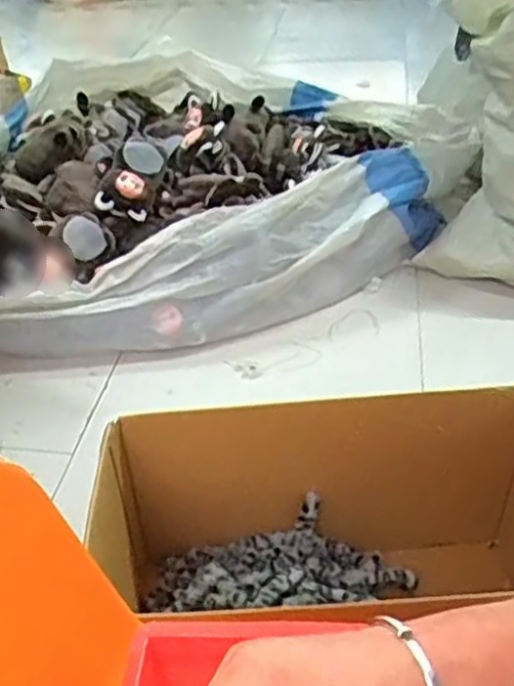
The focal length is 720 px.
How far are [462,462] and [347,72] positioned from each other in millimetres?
2170

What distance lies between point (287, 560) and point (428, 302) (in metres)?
0.780

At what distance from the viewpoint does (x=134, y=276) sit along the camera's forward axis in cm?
133.6

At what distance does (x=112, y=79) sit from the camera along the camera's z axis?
75.88 inches

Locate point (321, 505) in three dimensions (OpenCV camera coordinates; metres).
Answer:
(0.087, 0.221, 0.969)

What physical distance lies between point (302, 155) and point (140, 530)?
102.3 centimetres

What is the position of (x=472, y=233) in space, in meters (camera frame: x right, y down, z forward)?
(0.432, -0.218, 1.511)

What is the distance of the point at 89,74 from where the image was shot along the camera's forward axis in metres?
1.886

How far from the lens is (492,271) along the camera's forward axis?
59.90 inches

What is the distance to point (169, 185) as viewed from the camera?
61.81 inches

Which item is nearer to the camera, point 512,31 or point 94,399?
point 512,31

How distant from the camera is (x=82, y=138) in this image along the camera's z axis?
62.42 inches

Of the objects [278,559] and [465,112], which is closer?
[278,559]

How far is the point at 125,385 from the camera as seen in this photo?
1293 mm

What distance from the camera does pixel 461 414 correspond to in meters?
0.879

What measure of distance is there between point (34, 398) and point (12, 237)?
1.082ft

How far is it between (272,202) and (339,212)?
0.163 metres

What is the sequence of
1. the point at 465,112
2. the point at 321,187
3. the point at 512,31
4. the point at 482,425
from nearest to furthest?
the point at 482,425 < the point at 512,31 < the point at 321,187 < the point at 465,112

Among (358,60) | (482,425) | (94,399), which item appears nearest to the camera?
(482,425)

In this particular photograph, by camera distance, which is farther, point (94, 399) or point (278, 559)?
point (94, 399)

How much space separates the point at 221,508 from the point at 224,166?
0.872 meters

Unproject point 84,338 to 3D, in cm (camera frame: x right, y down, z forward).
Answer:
(-32.9, -0.8, 135.8)

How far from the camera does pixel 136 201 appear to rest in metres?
1.516
